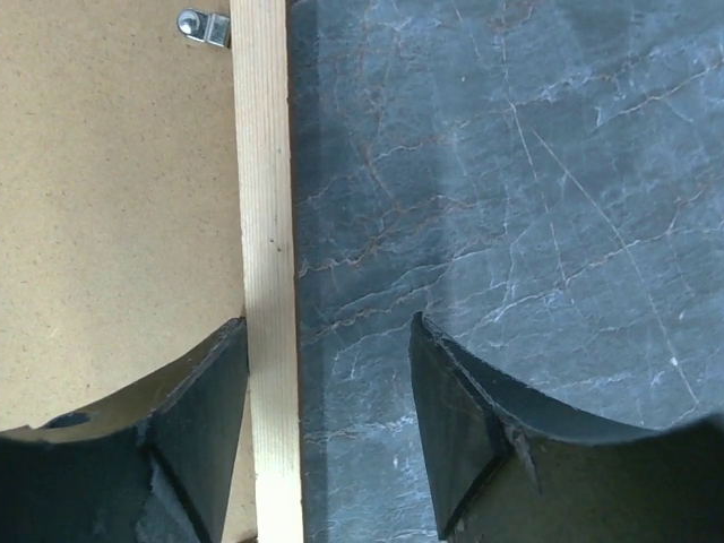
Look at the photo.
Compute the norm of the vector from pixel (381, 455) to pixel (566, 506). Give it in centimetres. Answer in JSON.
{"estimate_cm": 12.6}

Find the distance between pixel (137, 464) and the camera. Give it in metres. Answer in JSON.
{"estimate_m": 0.062}

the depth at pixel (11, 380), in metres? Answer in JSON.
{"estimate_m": 0.157}

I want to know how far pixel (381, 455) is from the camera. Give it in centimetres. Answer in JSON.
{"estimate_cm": 17.5}

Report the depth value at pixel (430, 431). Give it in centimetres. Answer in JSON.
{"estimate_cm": 11.8}

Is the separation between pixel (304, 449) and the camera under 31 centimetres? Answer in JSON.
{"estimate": true}

